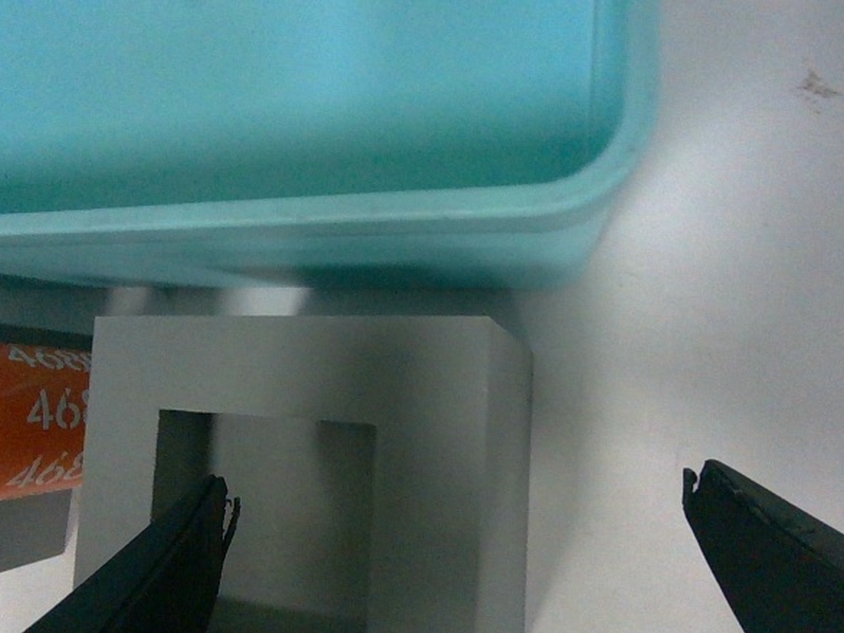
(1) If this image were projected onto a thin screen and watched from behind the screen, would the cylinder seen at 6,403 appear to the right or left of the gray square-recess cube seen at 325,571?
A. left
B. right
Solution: B
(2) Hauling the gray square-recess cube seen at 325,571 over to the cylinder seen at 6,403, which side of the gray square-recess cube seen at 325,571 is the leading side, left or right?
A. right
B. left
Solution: B
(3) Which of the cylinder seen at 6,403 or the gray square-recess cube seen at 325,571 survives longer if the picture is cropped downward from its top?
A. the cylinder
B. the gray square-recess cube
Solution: B
